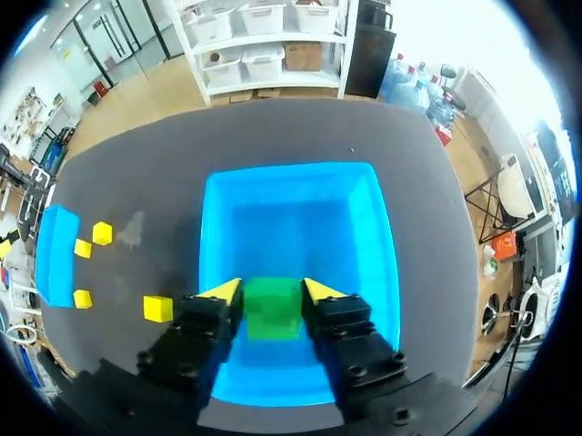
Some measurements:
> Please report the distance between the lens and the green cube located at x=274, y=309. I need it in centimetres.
approximately 9.5 centimetres
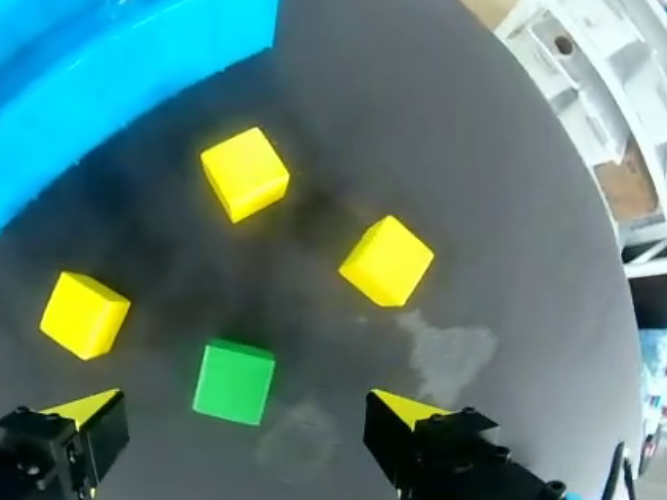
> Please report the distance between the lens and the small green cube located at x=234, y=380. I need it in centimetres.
approximately 12.3 centimetres
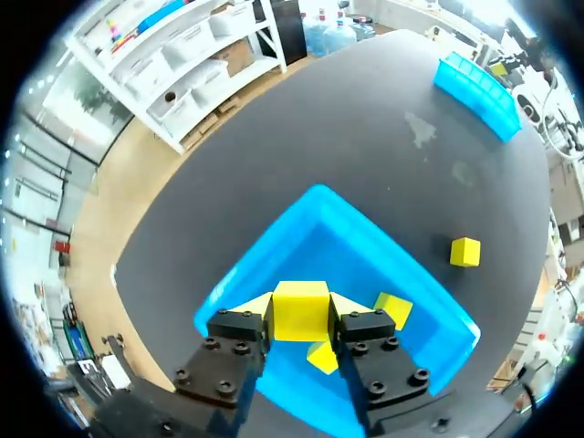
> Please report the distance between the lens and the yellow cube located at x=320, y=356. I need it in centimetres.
approximately 15.3 centimetres
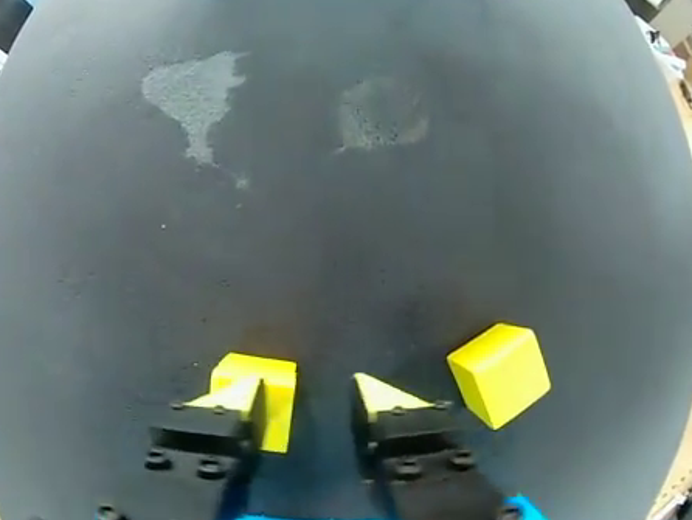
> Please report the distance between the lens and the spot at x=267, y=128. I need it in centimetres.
approximately 14.1 centimetres
